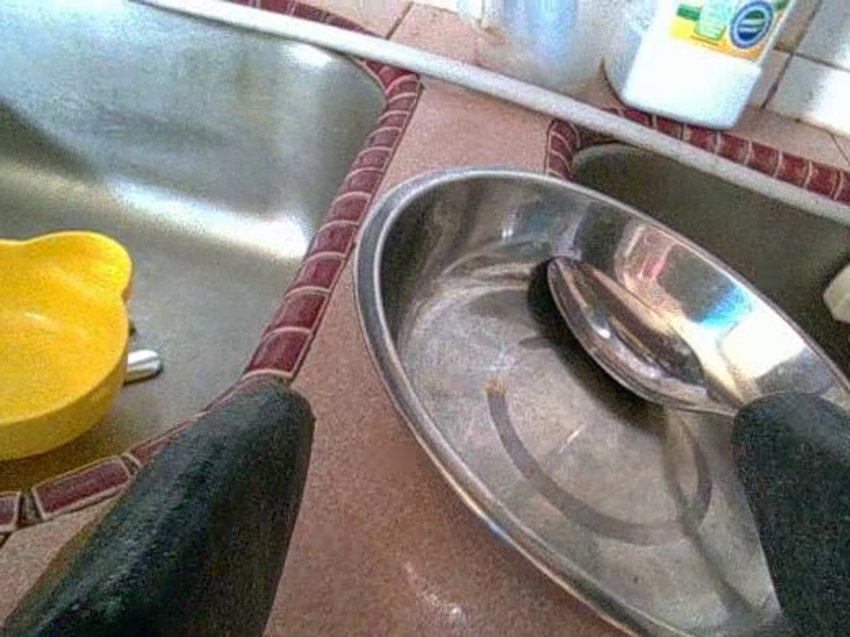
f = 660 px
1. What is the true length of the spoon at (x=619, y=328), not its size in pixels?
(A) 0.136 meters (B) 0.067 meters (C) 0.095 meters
(B) 0.067 meters
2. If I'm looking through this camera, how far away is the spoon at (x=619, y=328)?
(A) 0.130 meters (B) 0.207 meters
(B) 0.207 meters
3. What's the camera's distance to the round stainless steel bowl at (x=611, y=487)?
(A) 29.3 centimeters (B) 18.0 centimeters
(B) 18.0 centimeters
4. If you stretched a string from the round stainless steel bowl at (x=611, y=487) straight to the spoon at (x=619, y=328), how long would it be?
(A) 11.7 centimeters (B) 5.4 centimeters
(B) 5.4 centimeters
